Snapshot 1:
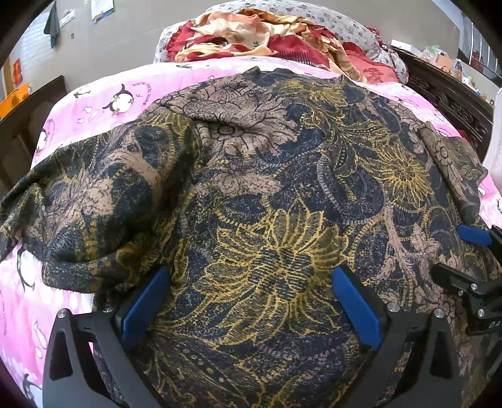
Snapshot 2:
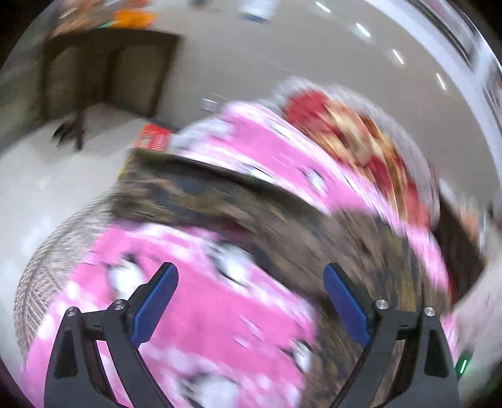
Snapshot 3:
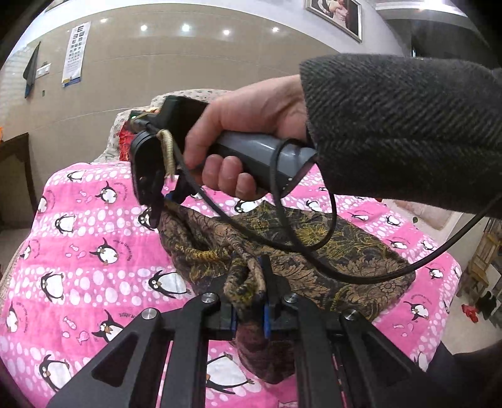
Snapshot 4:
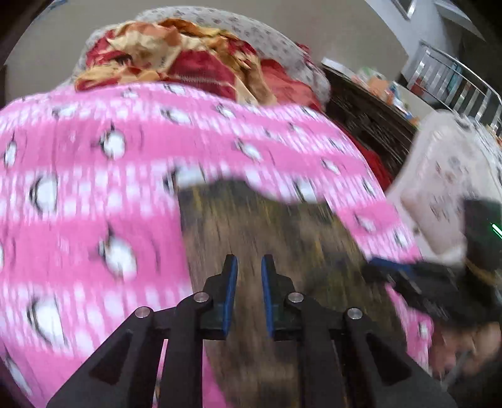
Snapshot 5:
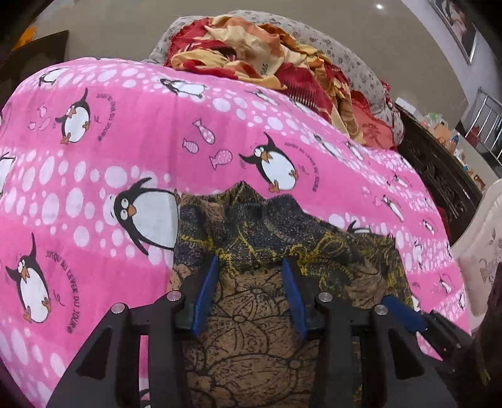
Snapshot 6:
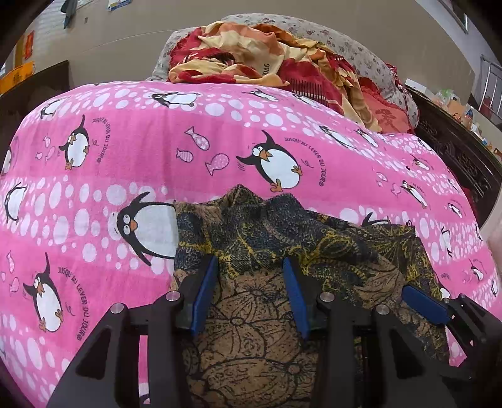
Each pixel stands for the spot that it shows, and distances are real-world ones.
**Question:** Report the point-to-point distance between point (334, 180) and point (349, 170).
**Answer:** 2.5 centimetres.

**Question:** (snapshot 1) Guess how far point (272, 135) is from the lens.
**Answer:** 15.6 centimetres.

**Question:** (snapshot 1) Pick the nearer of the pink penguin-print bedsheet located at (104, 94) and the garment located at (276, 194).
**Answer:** The garment.

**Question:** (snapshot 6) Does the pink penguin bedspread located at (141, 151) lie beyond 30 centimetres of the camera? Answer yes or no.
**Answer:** No.

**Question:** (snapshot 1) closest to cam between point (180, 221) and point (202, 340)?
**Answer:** Point (202, 340).

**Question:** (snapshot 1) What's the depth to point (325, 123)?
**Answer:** 16.7 centimetres.

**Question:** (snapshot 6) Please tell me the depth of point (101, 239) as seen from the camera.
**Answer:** 10.7 centimetres.

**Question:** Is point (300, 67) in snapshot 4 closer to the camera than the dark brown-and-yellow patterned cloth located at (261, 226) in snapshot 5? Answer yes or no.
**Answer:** No.

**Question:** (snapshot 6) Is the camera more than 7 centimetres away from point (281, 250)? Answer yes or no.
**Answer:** Yes.

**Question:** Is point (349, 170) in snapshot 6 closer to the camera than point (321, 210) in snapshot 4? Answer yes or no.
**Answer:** Yes.

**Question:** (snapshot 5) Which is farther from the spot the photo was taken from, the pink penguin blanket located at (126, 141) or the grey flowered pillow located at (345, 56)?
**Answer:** The grey flowered pillow.

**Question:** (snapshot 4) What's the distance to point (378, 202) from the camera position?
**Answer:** 36.4 centimetres.

